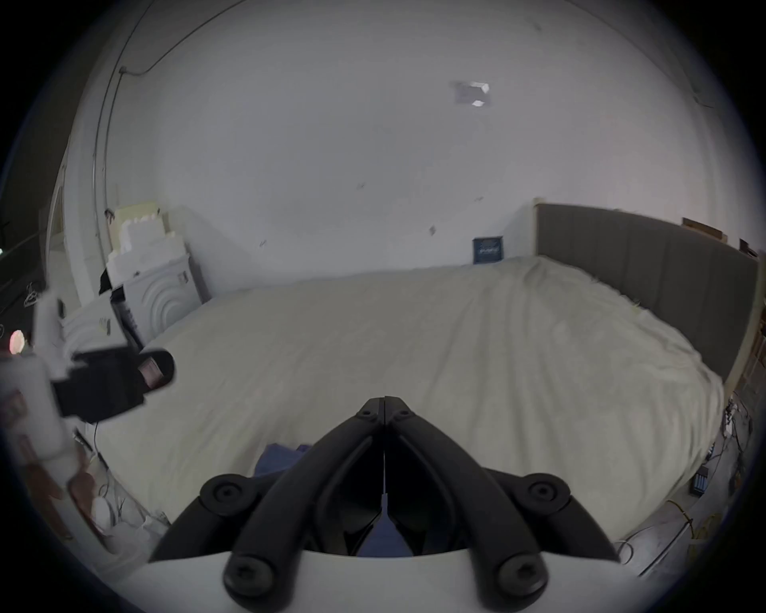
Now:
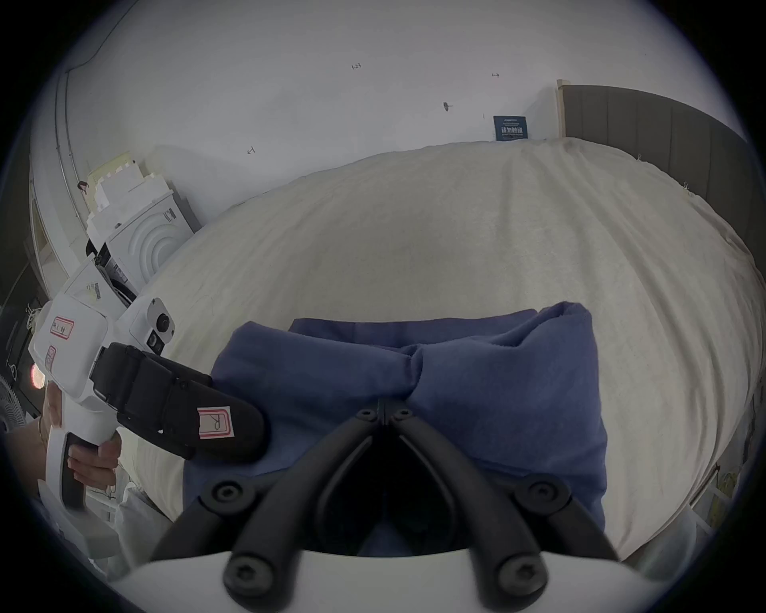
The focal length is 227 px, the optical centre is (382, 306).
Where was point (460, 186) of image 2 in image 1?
[414, 349]
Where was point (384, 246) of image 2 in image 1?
[351, 403]
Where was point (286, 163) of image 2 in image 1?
[291, 263]
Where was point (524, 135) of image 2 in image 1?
[499, 256]
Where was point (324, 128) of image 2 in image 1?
[327, 239]
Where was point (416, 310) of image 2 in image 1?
hidden
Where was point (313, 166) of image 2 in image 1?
[314, 271]
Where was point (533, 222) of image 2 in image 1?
[447, 394]
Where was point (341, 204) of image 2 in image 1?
[330, 347]
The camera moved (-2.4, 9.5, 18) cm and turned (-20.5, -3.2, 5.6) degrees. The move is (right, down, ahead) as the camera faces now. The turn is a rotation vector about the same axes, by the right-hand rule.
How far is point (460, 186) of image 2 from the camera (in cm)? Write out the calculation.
Match in image 1: (414, 349)
Lens distortion: too large to triangulate
Estimated depth ≈ 31.0 cm
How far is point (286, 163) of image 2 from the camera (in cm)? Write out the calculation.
Match in image 1: (291, 263)
Lens distortion: too large to triangulate
Estimated depth ≈ 93.8 cm
